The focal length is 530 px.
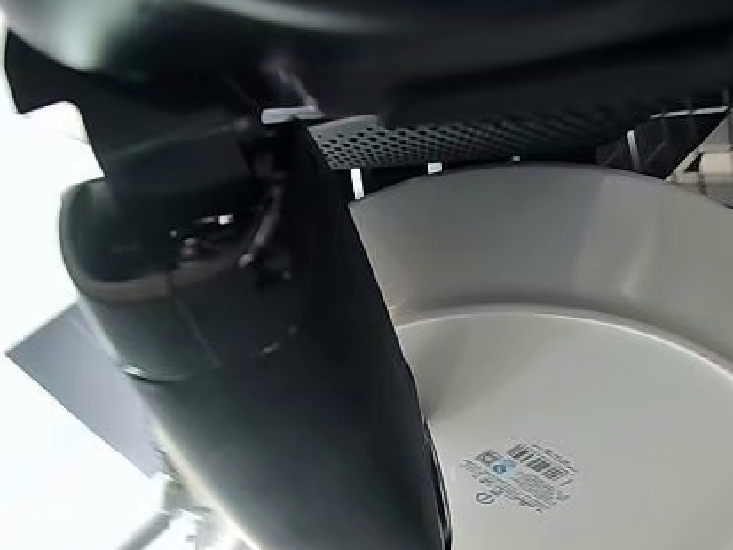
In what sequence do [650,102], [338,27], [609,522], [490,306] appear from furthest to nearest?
[609,522], [490,306], [650,102], [338,27]

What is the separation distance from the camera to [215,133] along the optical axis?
0.055 m

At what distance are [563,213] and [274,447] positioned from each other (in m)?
0.077

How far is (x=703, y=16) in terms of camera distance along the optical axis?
47 millimetres

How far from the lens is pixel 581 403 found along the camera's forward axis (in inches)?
4.81

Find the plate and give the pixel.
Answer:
(616, 417)

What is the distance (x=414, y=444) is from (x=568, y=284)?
4.8cm

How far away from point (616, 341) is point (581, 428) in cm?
3.2

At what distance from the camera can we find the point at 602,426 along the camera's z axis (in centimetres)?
12.5

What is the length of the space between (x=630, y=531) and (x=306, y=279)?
0.143 m

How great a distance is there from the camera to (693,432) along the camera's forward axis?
4.69 inches

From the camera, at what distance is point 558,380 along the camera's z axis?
119 mm

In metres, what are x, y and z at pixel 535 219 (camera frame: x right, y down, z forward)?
(0.037, -0.012, 0.115)

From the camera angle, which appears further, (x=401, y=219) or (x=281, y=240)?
(x=401, y=219)

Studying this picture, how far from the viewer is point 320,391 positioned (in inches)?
2.76

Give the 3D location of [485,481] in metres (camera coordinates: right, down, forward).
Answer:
(0.036, 0.062, 0.153)

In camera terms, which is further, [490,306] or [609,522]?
[609,522]

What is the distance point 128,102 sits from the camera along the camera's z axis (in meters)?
0.057
